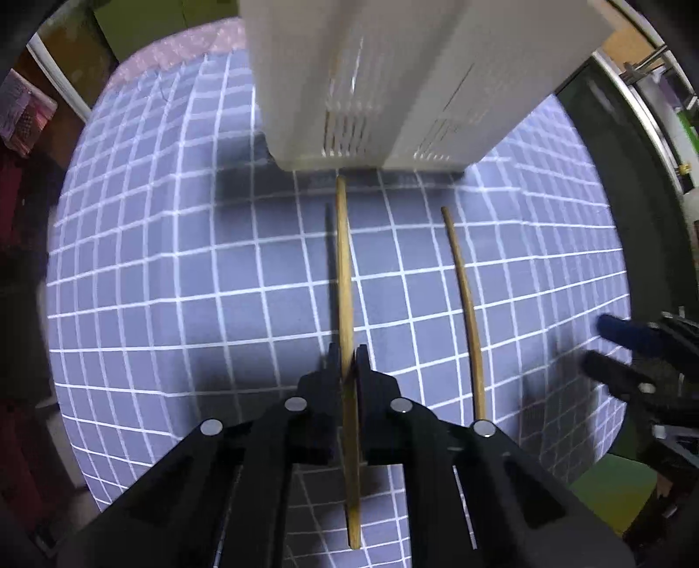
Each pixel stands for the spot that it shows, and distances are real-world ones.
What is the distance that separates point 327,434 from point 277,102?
0.410 feet

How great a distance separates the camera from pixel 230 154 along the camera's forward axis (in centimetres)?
15.1

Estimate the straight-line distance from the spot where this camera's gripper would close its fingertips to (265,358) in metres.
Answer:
0.04

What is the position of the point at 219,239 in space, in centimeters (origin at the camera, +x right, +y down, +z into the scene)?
(-7.3, -2.8, 14.3)

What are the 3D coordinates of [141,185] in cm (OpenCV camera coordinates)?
(-14.6, -7.3, 14.1)

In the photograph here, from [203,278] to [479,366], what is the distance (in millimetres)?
174

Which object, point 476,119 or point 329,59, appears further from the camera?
point 476,119

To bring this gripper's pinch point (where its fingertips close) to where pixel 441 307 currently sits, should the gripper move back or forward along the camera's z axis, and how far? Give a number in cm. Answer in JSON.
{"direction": "forward", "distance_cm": 2.3}

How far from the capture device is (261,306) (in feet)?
0.46

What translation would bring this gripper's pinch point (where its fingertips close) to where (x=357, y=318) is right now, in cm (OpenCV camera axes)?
(0.6, -1.8, 1.6)

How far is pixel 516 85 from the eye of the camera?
0.246ft

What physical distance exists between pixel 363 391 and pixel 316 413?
0.02 metres

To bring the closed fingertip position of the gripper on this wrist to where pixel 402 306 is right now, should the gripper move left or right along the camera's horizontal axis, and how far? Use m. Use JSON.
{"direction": "right", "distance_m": 0.032}

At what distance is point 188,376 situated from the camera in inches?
5.11

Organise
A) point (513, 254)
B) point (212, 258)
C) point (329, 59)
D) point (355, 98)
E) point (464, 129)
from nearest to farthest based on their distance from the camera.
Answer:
point (329, 59) < point (355, 98) < point (464, 129) < point (212, 258) < point (513, 254)

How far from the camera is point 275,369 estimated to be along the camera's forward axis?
0.14 metres

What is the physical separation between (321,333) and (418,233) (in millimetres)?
83

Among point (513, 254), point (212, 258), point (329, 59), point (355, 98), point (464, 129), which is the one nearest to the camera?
point (329, 59)

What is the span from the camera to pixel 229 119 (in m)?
0.15

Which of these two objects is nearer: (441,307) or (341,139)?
(341,139)

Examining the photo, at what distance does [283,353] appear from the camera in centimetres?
13.9

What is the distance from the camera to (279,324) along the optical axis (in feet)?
0.46

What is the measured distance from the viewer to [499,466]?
5.0cm

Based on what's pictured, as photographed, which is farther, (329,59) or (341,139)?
(341,139)

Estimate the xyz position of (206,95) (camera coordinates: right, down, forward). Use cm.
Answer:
(-11.4, -15.6, 15.5)

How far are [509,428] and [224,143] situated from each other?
283 millimetres

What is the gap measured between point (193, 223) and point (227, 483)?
0.14m
